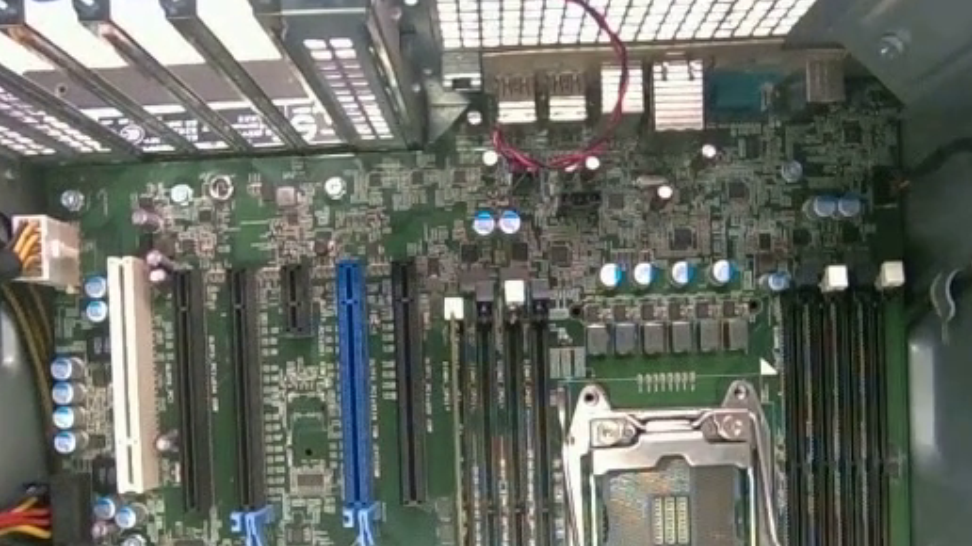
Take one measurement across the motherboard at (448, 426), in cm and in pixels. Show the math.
Actual size ≈ 31.9 cm
Edge pixels: (56, 440), (905, 410)
Apparent size = sqrt((905 - 56)^2 + (440 - 410)^2) = 850 px
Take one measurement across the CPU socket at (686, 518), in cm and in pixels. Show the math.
Actual size ≈ 7.7 cm
Edge pixels: (569, 521), (774, 516)
Apparent size = sqrt((774 - 569)^2 + (521 - 516)^2) = 205 px
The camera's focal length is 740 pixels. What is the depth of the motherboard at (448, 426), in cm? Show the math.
Depth = focal length * actual size / apparent size = 740 * 31.9 / 850 = 27.8 cm
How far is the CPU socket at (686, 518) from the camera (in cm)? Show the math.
Depth = focal length * actual size / apparent size = 740 * 7.7 / 205 = 27.8 cm
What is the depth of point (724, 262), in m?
0.27
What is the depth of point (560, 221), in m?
0.28
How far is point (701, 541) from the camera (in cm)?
27.8
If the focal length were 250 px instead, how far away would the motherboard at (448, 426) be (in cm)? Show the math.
Depth = focal length * actual size / apparent size = 250 * 31.9 / 850 = 9.4 cm
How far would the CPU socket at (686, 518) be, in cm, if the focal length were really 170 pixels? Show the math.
Depth = focal length * actual size / apparent size = 170 * 7.7 / 205 = 6.4 cm
